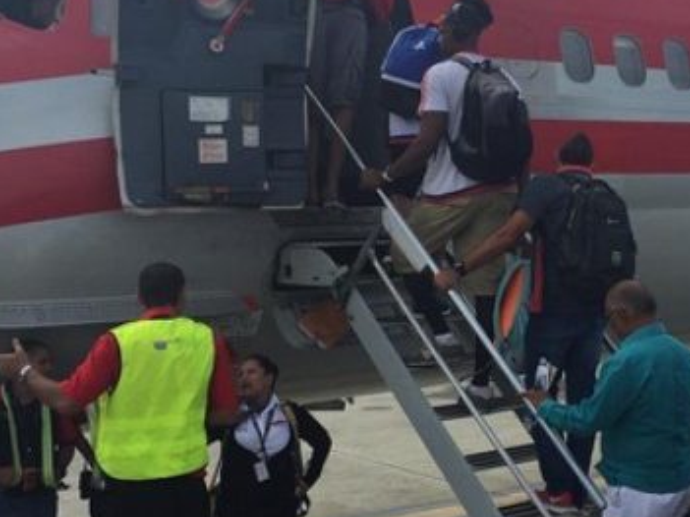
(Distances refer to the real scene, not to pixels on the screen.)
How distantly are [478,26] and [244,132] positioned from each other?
131 cm

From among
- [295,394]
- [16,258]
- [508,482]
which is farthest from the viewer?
[508,482]

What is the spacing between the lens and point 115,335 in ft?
16.6

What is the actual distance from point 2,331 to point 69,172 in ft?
2.74

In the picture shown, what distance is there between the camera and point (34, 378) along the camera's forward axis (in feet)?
16.7

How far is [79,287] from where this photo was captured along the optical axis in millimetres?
6010

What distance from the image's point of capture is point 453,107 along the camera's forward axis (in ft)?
19.7

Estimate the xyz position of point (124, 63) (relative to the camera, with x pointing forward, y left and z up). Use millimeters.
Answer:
(5922, 1053, 938)

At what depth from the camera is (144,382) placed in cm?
507

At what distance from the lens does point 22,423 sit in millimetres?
6164

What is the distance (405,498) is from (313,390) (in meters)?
3.00

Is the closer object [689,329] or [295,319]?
[295,319]

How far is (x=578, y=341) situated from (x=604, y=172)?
1.96 m

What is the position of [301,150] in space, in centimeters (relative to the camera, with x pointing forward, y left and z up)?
(615, 22, 55)

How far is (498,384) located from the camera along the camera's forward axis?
600cm

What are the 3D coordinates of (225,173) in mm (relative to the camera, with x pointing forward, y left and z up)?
(5987, 584, 415)

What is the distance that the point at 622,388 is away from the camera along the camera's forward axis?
15.9ft

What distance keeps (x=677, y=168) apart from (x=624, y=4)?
118 cm

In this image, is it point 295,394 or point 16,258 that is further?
point 295,394

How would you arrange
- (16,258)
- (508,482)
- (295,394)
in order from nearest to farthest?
(16,258), (295,394), (508,482)

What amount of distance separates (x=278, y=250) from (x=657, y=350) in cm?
231

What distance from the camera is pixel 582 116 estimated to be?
7470mm
